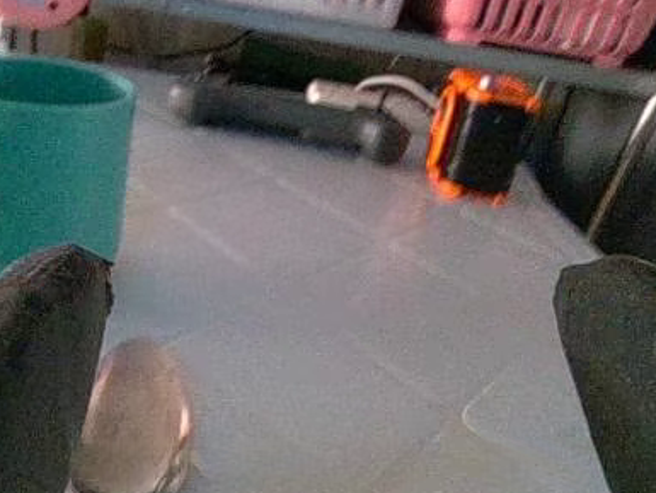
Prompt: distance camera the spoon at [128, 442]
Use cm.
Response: 21.6 cm.

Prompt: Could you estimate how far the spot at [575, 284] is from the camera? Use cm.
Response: 10.2 cm.

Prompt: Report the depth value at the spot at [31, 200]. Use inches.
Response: 10.2 in.

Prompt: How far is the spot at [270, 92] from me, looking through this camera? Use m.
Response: 0.587 m.

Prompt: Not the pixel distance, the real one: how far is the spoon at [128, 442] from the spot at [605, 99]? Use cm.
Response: 85.1 cm.

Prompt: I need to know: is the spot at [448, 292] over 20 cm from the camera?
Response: Yes.

